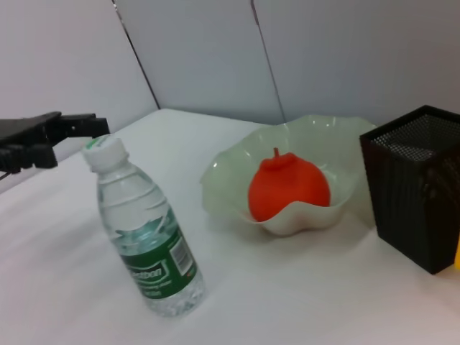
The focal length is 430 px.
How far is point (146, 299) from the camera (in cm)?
41.2
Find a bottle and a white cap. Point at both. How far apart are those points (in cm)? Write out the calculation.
Bottle: pixel (141, 226), depth ≈ 36.8 cm
White cap: pixel (104, 151), depth ≈ 34.9 cm
Difference across the image ≈ 6.7 cm
Depth difference = 36.8 - 34.9 = 1.9 cm
Total distance = sqrt(difference across the image^2 + depth difference^2) = sqrt(6.7^2 + 1.9^2) = 7.0 cm
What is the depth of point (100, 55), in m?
0.94
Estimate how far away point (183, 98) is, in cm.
95.3
